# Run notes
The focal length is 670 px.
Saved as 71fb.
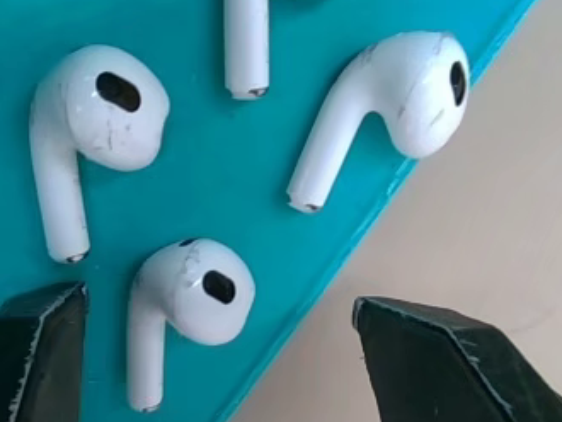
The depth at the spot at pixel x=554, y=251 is 12.0 cm.
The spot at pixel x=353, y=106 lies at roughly 9.7 cm from the camera.
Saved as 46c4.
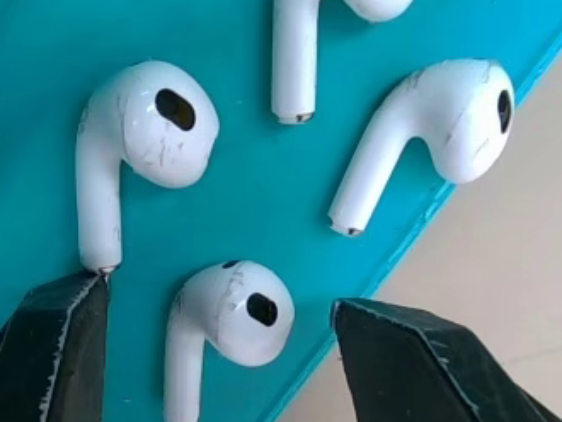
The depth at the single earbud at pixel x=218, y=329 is 9.4 cm.
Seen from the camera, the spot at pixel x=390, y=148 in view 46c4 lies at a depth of 9.8 cm.
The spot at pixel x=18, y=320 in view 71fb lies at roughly 8.1 cm from the camera.
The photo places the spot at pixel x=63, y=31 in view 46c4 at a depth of 8.4 cm.
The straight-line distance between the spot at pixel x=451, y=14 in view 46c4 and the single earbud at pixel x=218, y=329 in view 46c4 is 5.5 cm.
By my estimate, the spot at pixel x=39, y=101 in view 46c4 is 8.6 cm from the camera.
